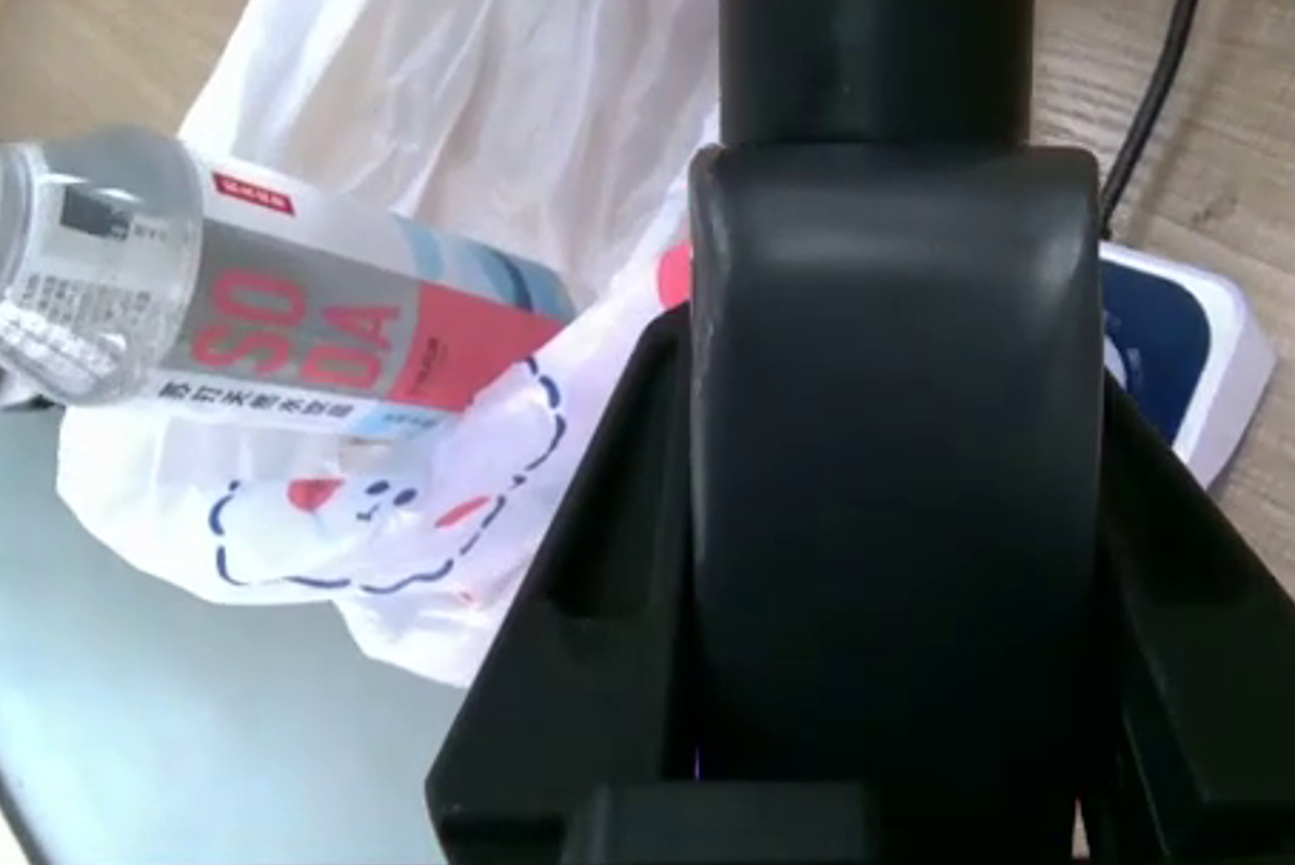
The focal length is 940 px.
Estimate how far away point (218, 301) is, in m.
0.179
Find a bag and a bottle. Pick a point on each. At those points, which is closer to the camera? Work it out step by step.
Bag: at (466, 72), depth ≈ 34.8 cm
Bottle: at (141, 269), depth ≈ 17.1 cm
Comparison: 17.1 < 34.8
Closer: bottle
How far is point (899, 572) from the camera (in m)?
0.086
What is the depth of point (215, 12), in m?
0.485
